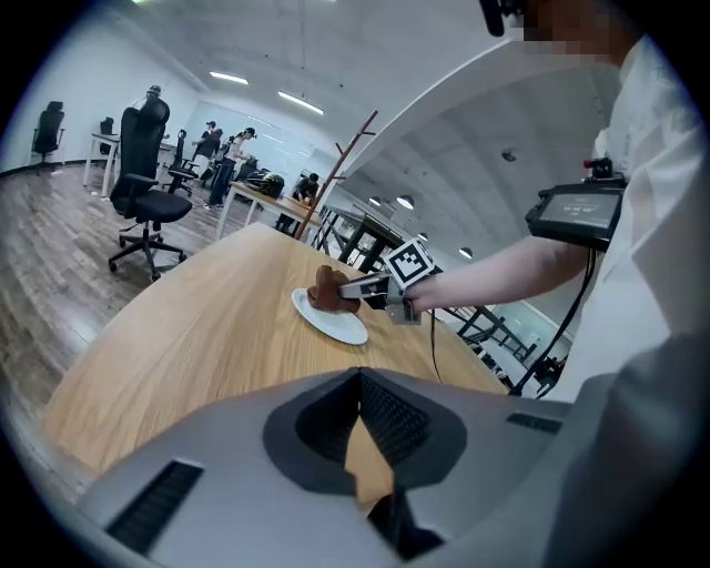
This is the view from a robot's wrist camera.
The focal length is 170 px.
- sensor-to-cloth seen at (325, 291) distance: 32.8 cm
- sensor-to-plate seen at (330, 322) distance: 33.1 cm
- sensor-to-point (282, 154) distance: 405.2 cm
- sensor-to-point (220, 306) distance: 20.7 cm
